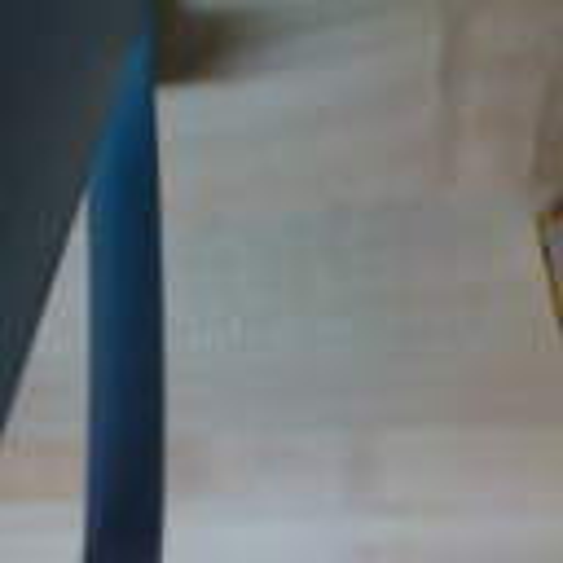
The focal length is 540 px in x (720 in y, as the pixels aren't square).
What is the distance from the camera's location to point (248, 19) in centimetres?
11.6

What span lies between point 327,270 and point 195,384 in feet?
0.20

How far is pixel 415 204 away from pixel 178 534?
0.17 m

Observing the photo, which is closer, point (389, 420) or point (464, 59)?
point (464, 59)

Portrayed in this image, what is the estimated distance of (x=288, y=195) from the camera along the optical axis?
138 millimetres

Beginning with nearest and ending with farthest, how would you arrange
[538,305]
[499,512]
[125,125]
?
[125,125]
[538,305]
[499,512]

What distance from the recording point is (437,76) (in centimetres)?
11.9

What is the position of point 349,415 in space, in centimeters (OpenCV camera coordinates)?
(2.3, 3.5, 18.6)

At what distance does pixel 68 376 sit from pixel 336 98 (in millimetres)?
125

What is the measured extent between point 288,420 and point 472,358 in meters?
0.06

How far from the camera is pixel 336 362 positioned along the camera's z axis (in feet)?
0.56

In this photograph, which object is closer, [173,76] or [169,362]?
[173,76]

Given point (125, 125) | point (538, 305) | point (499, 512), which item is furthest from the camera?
point (499, 512)

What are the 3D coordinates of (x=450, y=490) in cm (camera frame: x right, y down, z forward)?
(6.3, 5.9, 20.6)

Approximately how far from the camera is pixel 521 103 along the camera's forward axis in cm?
12.1

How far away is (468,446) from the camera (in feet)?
0.62

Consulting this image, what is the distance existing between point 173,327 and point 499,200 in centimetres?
9.8

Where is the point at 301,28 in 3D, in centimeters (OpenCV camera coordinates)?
(0.4, -4.0, 11.5)

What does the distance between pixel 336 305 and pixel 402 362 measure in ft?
0.09

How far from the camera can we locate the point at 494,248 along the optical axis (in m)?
0.14

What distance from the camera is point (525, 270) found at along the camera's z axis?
14.4 centimetres

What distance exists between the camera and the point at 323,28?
0.12 metres

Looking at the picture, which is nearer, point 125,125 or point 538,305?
point 125,125
